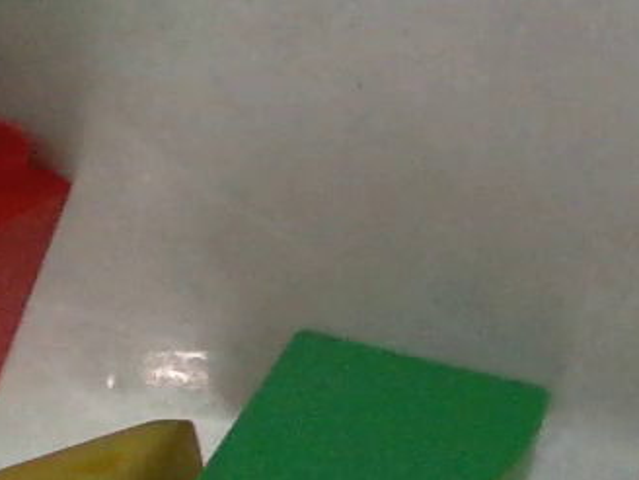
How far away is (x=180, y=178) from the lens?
3.72 inches

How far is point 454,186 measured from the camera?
0.276 feet

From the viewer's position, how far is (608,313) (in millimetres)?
84

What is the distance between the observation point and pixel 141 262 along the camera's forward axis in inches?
3.97

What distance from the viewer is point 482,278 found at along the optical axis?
8.7 cm

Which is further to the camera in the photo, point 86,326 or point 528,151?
point 86,326

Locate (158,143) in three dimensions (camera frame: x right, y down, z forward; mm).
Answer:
(-19, -12, 94)

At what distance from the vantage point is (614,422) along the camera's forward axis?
0.089 m

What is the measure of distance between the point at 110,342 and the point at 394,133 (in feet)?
0.162

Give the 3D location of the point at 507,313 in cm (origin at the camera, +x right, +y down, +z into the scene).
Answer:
(2.2, 0.8, 8.8)

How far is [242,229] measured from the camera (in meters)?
0.094

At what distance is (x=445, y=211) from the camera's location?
8.6 centimetres

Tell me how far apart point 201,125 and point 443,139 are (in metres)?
0.029

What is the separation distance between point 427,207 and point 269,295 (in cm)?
2.4

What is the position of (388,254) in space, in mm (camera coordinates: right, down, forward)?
(8, 2, 90)

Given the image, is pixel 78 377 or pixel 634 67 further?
pixel 78 377

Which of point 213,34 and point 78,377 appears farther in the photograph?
point 78,377

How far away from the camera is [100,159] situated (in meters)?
0.097

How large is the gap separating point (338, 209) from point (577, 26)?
34 mm

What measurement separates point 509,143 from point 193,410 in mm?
56
